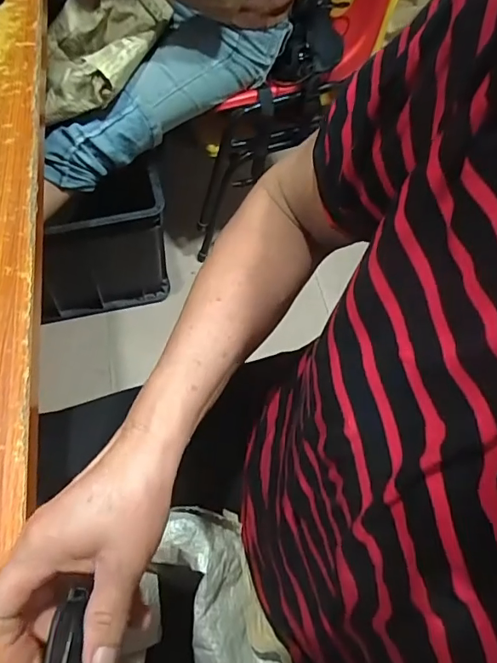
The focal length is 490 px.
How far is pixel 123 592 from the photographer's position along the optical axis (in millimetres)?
264

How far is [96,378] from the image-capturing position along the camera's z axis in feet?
3.35

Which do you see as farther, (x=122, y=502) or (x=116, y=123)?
(x=116, y=123)

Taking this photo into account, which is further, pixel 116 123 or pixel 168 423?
pixel 116 123

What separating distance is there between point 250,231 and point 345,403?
147 millimetres

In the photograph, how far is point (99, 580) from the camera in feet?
0.86

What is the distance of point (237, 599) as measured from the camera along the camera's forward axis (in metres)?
0.43

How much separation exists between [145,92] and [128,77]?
0.04 m

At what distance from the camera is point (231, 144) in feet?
2.94

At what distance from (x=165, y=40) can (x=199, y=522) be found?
743mm

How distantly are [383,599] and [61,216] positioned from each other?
706 mm

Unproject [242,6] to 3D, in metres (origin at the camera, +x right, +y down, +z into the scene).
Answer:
(-0.010, -0.497, 0.706)

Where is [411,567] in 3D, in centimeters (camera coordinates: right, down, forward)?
(7.5, 11.1, 25.4)

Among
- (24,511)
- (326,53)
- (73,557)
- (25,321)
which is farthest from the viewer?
(326,53)

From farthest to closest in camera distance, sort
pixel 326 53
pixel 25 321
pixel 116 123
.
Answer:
pixel 326 53, pixel 116 123, pixel 25 321

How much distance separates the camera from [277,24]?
2.519 feet

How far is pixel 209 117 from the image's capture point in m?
0.85

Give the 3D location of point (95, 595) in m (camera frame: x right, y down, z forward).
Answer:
(-0.083, 0.139, 0.261)

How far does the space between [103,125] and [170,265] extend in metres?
0.42

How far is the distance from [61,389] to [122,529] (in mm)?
783

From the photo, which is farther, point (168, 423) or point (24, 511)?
point (24, 511)

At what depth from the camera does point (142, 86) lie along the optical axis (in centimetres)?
73.5

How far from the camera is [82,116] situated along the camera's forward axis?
27.96 inches
